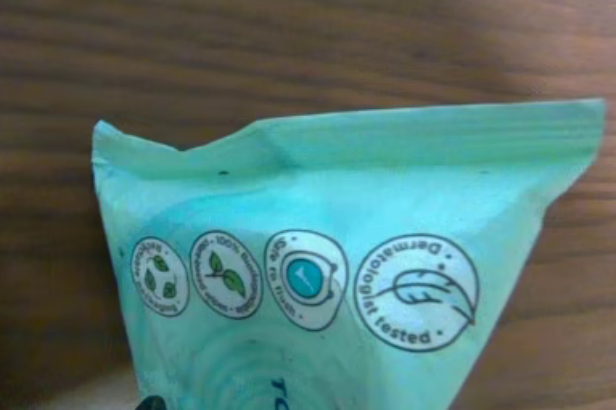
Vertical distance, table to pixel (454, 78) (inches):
0.0
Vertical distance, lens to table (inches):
4.4
